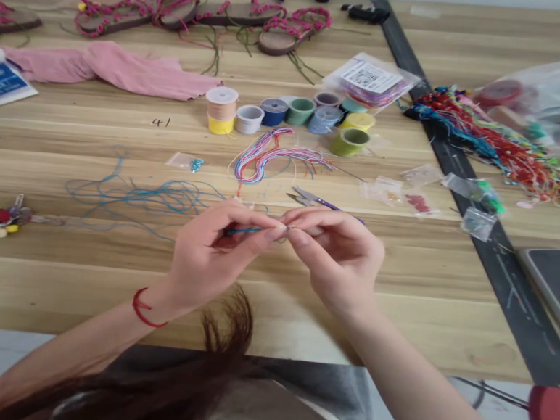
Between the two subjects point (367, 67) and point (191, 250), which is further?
point (367, 67)

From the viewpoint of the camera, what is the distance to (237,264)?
0.169 meters

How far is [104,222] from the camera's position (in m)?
0.274

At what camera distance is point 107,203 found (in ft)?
0.939

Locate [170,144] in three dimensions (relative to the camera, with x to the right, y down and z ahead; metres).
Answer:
(-0.190, -0.153, 0.355)

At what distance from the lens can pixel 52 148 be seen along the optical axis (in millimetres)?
292

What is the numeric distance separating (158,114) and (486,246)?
1.950 ft

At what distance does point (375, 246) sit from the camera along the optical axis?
198 mm

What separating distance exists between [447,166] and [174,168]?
463 mm

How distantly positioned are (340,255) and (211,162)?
0.264 metres

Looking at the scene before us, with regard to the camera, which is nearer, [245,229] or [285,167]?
[245,229]

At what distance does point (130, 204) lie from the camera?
0.966ft

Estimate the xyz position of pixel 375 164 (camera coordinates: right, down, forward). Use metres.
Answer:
(0.153, -0.103, 0.434)

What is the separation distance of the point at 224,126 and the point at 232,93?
0.072 metres

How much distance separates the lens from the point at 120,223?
0.279 meters

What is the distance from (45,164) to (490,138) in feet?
2.532

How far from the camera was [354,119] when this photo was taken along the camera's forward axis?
0.419 m

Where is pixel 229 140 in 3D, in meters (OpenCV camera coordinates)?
(-0.088, -0.164, 0.386)

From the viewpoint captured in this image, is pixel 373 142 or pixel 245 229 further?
pixel 373 142

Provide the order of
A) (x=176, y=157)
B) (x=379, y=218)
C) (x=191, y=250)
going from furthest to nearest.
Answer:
(x=379, y=218)
(x=176, y=157)
(x=191, y=250)

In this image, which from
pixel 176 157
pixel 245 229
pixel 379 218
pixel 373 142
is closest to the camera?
pixel 245 229

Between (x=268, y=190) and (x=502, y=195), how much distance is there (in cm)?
37.8

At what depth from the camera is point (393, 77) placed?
363mm
